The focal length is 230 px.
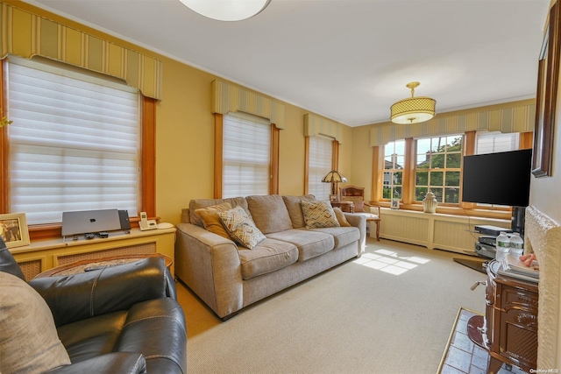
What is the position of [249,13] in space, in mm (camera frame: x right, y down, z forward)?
(-175, -976, 1271)

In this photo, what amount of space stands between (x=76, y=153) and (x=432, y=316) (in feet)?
11.3

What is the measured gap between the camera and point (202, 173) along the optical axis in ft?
9.16

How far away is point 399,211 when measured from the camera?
170 inches

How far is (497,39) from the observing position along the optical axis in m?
2.04

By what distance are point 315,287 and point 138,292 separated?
1751 mm

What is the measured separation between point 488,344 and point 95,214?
9.89 feet

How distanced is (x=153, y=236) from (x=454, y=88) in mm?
4151

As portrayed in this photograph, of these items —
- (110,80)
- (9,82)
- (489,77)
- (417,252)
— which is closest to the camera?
(9,82)

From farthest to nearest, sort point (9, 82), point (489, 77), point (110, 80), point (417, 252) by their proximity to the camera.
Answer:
1. point (417, 252)
2. point (489, 77)
3. point (110, 80)
4. point (9, 82)

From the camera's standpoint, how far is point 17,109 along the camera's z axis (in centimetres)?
177

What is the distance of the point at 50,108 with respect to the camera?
1.89 metres

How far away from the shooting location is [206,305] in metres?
2.06

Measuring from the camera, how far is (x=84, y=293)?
1.16 metres

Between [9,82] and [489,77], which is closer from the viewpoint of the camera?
[9,82]

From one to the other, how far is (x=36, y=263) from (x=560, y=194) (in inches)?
124

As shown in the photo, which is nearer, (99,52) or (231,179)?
(99,52)

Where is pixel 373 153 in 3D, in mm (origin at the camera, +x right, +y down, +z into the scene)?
(2030, -724, 4910)

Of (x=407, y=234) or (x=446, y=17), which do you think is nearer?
(x=446, y=17)

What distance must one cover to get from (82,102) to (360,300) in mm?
3162

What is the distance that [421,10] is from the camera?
1.73 m

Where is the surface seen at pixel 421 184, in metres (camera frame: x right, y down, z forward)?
(2.72, -0.05, 4.36)

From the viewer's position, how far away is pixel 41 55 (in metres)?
1.78
